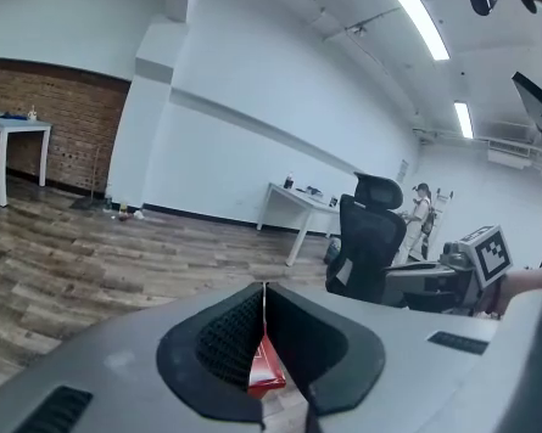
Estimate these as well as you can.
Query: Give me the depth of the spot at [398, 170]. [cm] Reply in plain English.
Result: That's 387 centimeters.
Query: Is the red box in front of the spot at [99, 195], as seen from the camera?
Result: yep
